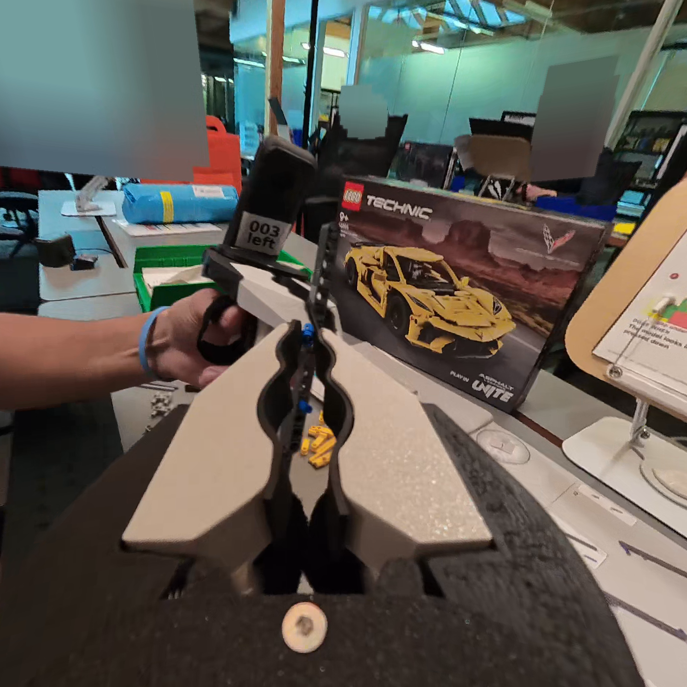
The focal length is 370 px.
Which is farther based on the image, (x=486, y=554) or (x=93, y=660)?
(x=486, y=554)

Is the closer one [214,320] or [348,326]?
[214,320]

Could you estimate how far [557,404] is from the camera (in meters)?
0.605

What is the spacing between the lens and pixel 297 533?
0.326 m

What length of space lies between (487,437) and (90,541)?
50.7 centimetres

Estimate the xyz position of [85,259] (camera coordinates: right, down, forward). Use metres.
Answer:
(-0.595, -0.191, 0.823)

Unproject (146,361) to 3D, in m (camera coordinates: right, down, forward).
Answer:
(-0.175, 0.016, 0.314)

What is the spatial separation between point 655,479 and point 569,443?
92 millimetres

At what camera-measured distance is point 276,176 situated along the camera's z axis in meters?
0.271

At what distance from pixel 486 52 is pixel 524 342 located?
4887 millimetres

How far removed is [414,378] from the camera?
0.606 m

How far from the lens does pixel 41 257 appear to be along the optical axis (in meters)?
0.799

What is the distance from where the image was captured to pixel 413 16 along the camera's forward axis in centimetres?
488.7

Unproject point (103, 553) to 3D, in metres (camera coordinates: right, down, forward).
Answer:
(-0.040, 0.035, 0.056)

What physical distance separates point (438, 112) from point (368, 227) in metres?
4.881

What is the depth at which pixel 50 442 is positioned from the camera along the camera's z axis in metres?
0.360

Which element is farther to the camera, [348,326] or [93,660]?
[348,326]

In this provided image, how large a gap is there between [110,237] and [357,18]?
5.901m

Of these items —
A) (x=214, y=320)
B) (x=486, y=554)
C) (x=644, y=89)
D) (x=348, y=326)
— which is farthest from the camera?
(x=644, y=89)

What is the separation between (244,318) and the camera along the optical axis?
0.224m

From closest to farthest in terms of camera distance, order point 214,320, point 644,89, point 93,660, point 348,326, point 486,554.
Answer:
1. point 93,660
2. point 486,554
3. point 214,320
4. point 348,326
5. point 644,89

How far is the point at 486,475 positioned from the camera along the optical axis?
0.077 metres

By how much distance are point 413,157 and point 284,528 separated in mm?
2601
